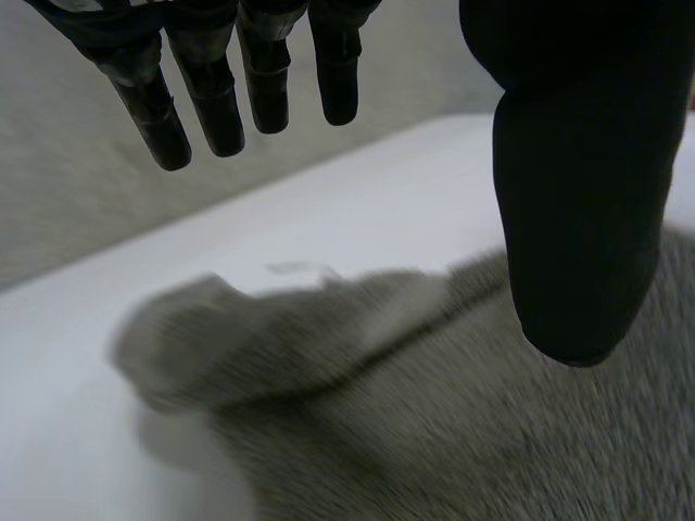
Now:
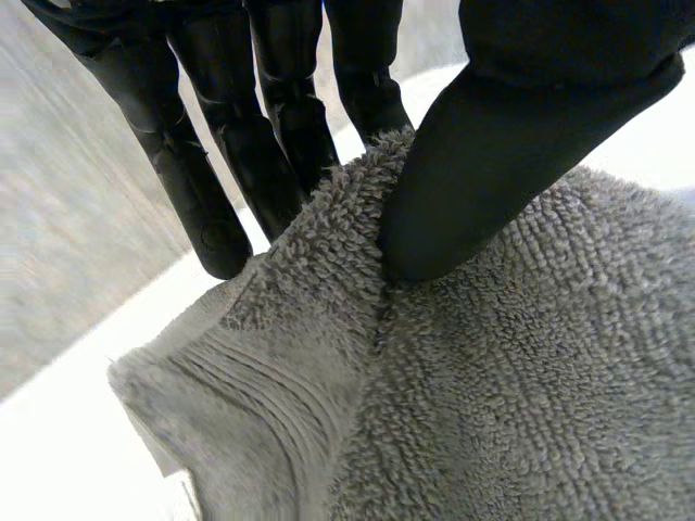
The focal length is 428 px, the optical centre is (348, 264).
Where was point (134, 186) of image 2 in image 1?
[107, 136]
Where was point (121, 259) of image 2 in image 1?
[65, 216]
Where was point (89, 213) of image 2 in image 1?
[41, 150]
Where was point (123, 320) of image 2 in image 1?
[42, 288]
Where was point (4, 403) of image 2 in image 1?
out of view
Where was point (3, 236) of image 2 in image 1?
out of view
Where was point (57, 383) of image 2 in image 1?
out of view
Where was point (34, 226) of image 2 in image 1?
out of view
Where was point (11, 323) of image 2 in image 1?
out of view
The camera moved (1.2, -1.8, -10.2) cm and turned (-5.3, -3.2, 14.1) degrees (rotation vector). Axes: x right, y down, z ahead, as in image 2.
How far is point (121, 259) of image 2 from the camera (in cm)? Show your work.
Match in image 1: (65, 216)
Lens distortion: small
Without the rotation = (65, 216) rotated by (5.3, 3.2, -14.1) degrees = (88, 244)
Parallax in x = 88 - 121 = -33 px
Pixels from centre = 88 - 348 = -260 px
Depth = (focal length * move right - pixels from centre * move ahead) / parallax = (428 * 1.2 - (-260) * (-10.2)) / (-33) = (513.6 - 2652) / (-33) = -2138.4 / (-33) = 64.8 cm
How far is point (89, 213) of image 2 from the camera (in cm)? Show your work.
Match in image 1: (41, 150)
Lens distortion: small
Without the rotation = (41, 150) rotated by (5.3, 3.2, -14.1) degrees = (47, 187)
Parallax in x = 47 - 89 = -42 px
Pixels from centre = 47 - 348 = -301 px
Depth = (focal length * move right - pixels from centre * move ahead) / parallax = (428 * 1.2 - (-301) * (-10.2)) / (-42) = (513.6 - 3070.2) / (-42) = -2556.6 / (-42) = 60.9 cm
